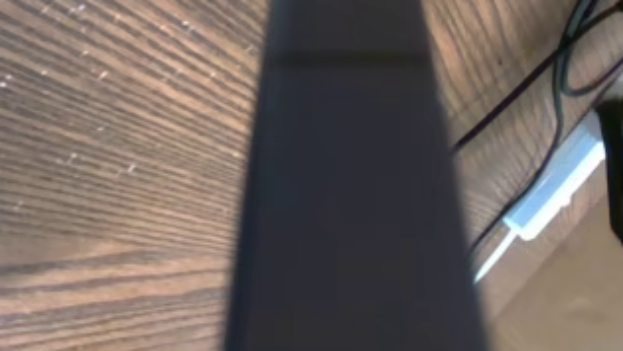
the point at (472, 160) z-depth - 0.404 meters
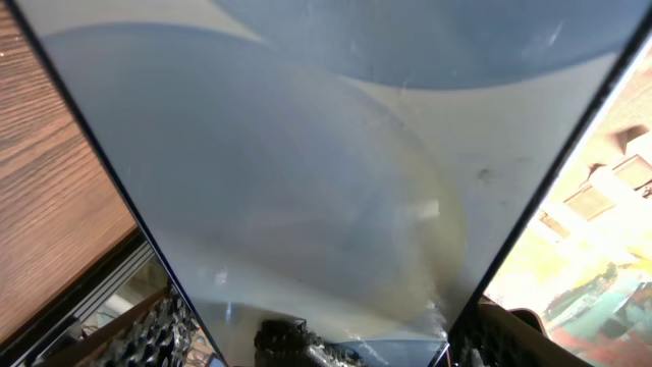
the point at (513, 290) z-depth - 1.157 meters
